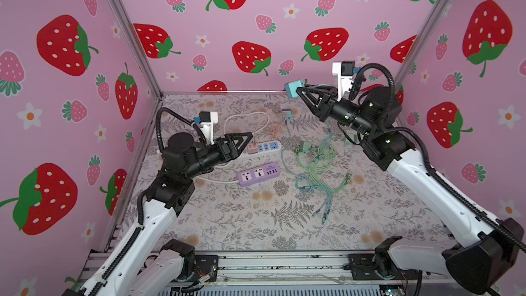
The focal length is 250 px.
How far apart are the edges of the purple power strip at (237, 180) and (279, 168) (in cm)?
16.6
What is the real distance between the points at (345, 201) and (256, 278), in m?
0.398
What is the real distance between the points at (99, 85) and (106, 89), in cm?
3.9
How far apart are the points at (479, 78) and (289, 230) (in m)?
0.775
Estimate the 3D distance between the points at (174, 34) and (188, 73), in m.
0.215
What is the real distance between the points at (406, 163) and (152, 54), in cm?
105.6
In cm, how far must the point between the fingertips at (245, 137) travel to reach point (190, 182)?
20.4
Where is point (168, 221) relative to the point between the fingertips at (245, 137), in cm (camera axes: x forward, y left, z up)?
-18.6, 14.9, -16.2
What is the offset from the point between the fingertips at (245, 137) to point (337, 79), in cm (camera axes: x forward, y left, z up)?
-13.5, -22.2, 14.5
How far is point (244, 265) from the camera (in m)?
0.771
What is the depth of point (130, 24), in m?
0.972
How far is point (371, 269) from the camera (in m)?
0.742
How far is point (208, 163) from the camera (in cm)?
61.4
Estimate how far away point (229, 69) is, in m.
1.169
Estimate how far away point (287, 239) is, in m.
0.810
